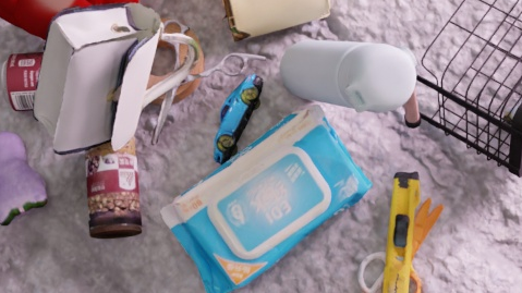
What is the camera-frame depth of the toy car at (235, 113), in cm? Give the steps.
Opposite edges: (256, 74), (214, 160)
Actual size across the view ≈ 10.3 cm
Size in the image = √((256 − 214)² + (160 − 74)²) = 96 px
Focal length ≈ 1000 px
Depth = focal length × actual size ÷ size in the image = 1000 × 10.3 ÷ 96 = 107.3 cm
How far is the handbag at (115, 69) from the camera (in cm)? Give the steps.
Opposite edges: (38, 73), (190, 73)
Actual size across the view ≈ 15.3 cm
Size in the image = 190 − 38 = 152 px
Depth = focal length × actual size ÷ size in the image = 1000 × 15.3 ÷ 152 = 100.7 cm
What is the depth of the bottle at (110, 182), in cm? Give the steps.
Opposite edges: (106, 143), (113, 238)
Actual size across the view ≈ 10.1 cm
Size in the image = √((113 − 106)² + (238 − 143)²) = 95 px
Depth = focal length × actual size ÷ size in the image = 1000 × 10.1 ÷ 95 = 106.3 cm
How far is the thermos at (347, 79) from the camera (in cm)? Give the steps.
Opposite edges: (279, 71), (416, 79)
Actual size across the view ≈ 13.7 cm
Size in the image = √((416 − 279)² + (79 − 71)²) = 137 px
Depth = focal length × actual size ÷ size in the image = 1000 × 13.7 ÷ 137 = 100.0 cm
